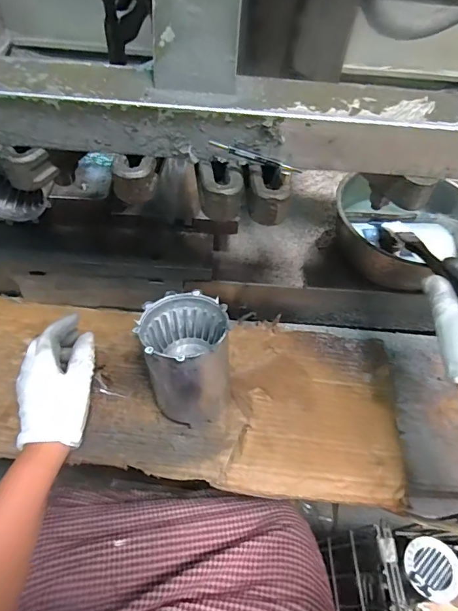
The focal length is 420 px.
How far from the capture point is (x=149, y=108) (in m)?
0.287

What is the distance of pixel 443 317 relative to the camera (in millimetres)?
410

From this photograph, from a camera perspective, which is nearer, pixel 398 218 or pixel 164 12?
pixel 164 12

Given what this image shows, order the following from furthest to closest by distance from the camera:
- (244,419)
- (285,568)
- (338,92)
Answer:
1. (285,568)
2. (244,419)
3. (338,92)

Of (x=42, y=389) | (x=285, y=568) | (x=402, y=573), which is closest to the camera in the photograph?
(x=42, y=389)

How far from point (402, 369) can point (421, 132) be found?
1.083 feet

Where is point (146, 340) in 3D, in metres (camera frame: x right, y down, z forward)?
(-0.089, 0.038, 0.450)

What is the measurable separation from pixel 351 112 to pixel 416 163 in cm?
6.4

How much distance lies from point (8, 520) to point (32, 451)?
0.063 metres

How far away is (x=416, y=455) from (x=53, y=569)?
472 millimetres

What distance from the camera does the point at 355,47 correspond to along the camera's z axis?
1.030 metres

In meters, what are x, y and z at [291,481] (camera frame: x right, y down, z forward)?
(0.066, 0.188, 0.447)

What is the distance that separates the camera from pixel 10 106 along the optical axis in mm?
286

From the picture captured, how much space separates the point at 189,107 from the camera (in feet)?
0.937

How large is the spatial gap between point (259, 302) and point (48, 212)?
29.3 cm

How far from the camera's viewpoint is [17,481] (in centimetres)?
38.9

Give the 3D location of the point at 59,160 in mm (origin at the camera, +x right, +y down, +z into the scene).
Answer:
(-131, -112, 328)

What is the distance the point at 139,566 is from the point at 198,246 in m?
0.433

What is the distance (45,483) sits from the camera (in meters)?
0.406

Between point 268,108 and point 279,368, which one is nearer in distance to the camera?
point 268,108

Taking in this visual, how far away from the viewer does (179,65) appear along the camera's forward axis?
0.939ft

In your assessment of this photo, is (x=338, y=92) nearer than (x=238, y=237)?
Yes

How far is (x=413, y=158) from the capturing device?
31.3cm
